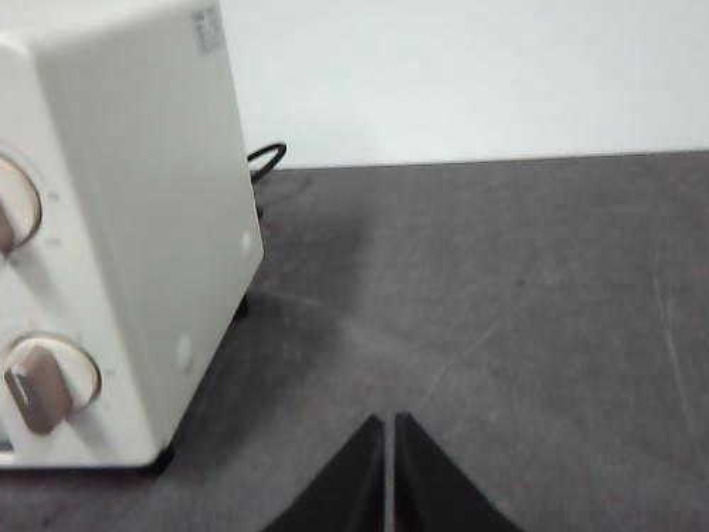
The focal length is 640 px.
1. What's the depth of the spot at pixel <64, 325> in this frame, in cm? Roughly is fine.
25 cm.
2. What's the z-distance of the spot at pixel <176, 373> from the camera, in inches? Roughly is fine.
12 in.
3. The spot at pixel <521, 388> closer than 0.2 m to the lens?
No.
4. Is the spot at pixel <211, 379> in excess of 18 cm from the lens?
Yes.
